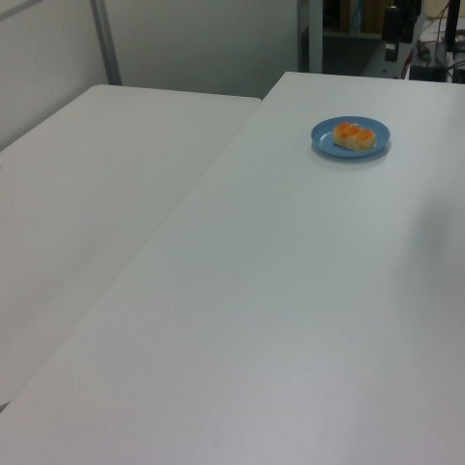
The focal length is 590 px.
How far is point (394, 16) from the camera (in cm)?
102.2
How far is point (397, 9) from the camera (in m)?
1.016
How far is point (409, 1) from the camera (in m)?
1.053
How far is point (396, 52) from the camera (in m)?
1.078
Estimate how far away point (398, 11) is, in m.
1.014
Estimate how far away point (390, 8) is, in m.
1.020
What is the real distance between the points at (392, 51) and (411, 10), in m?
0.076
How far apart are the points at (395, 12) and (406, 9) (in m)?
0.046
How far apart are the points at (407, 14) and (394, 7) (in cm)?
4.3
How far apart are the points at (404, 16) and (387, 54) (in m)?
0.070
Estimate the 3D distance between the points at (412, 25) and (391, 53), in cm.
10.1
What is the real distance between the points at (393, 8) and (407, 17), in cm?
4.6
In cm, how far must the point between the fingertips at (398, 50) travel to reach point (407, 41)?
4.4
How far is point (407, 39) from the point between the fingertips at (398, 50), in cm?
4.5
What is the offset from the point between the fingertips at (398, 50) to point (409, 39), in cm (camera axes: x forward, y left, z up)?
2.2, -2.6, 2.9
